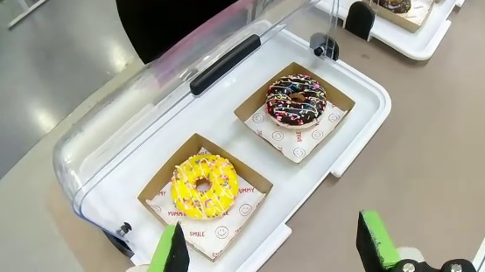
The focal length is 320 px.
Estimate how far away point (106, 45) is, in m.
1.958
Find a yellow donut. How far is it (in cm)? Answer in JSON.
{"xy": [208, 204], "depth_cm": 40.1}
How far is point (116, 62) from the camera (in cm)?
186.7
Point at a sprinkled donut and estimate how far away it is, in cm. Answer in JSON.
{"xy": [296, 101], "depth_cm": 47.6}
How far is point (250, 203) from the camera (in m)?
0.431
